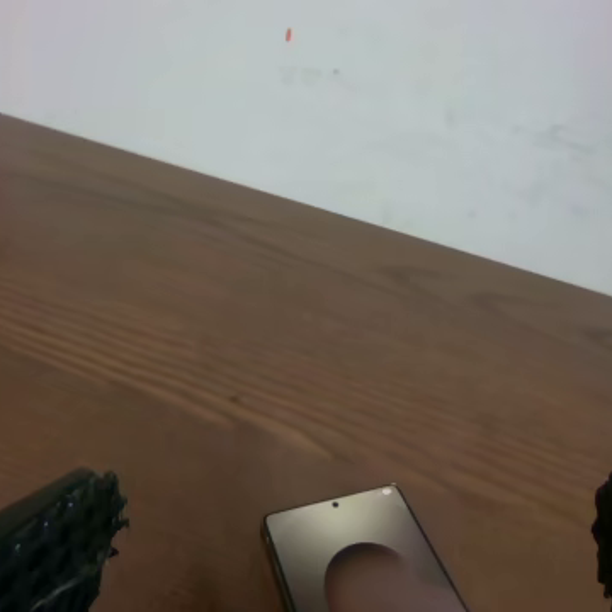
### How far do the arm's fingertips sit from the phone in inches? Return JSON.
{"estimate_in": 7.4}

